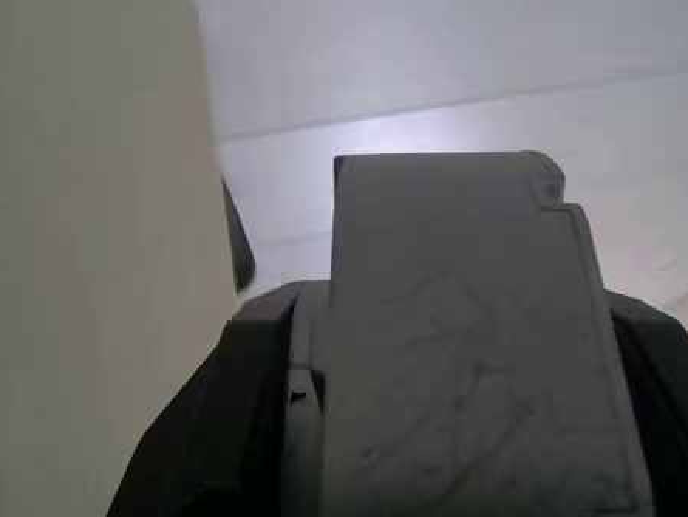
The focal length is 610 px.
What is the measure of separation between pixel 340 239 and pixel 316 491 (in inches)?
1.23

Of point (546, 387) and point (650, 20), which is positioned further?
point (650, 20)

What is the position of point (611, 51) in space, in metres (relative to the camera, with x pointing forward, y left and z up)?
(0.826, -0.378, 0.292)

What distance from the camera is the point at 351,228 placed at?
81 mm

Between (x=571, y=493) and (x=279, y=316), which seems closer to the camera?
(x=571, y=493)

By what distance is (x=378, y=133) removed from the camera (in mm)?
962

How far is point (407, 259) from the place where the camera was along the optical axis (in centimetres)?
7.8

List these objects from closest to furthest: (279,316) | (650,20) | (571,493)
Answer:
(571,493)
(279,316)
(650,20)

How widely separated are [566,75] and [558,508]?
90.5cm

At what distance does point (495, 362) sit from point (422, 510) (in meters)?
0.02

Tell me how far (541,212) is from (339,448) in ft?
0.14

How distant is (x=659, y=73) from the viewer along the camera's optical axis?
2.877ft

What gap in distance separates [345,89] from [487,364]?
0.82 m

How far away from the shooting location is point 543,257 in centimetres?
7.7

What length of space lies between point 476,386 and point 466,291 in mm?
13

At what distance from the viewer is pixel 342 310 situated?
0.07 meters

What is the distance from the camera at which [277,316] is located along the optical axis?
8.5cm

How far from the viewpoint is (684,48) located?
2.747 ft

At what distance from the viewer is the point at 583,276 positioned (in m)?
0.07

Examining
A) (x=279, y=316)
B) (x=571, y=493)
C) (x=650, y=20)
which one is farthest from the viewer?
(x=650, y=20)

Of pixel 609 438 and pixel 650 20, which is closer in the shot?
pixel 609 438

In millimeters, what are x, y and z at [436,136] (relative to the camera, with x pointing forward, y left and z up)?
(994, -154, 201)

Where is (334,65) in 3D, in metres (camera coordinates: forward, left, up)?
(0.802, 0.012, 0.256)
